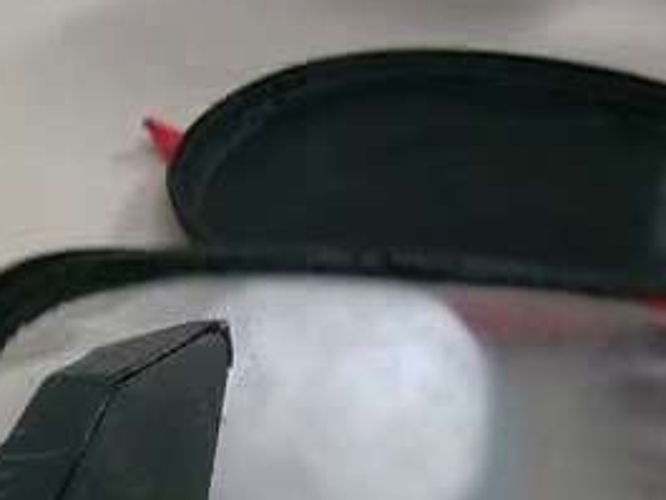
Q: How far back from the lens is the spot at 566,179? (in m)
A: 0.316
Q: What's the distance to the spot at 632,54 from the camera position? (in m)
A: 0.385
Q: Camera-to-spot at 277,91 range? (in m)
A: 0.354
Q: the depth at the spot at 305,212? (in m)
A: 0.303
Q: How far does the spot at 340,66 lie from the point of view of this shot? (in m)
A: 0.366
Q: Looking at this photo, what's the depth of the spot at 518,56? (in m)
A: 0.372
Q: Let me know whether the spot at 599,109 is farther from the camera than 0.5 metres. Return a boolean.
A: False
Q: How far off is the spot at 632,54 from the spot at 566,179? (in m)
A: 0.100
